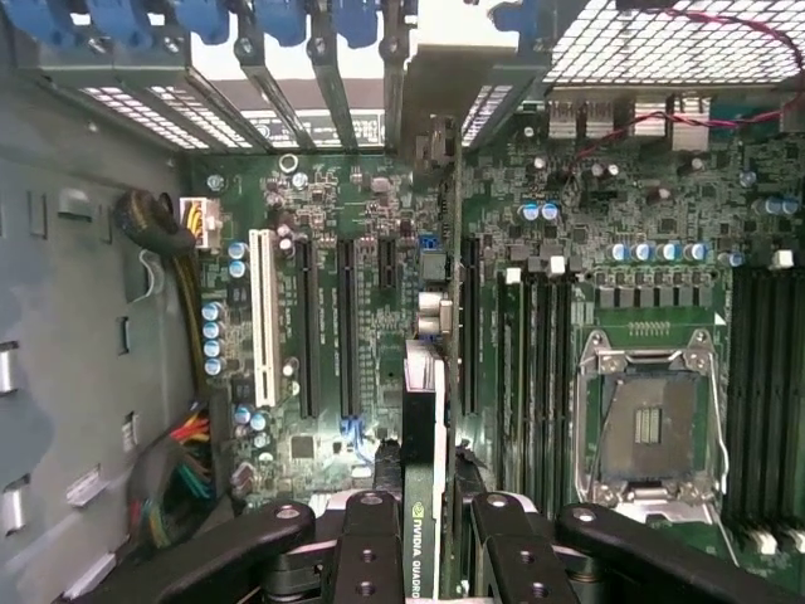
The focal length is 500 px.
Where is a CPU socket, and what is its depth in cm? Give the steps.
Pixel: (649, 456)
Edge pixels: (650, 349), (650, 517)
Span in pixels = 517 - 349 = 168 px
Physical span: about 8.8 cm
Distance = focal length * physical span / span in pixels = 500 * 8.8 / 168 = 26.2 cm
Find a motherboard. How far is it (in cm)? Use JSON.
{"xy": [627, 383], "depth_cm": 25.8}
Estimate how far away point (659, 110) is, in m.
0.220
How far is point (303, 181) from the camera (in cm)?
24.6
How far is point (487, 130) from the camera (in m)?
0.207
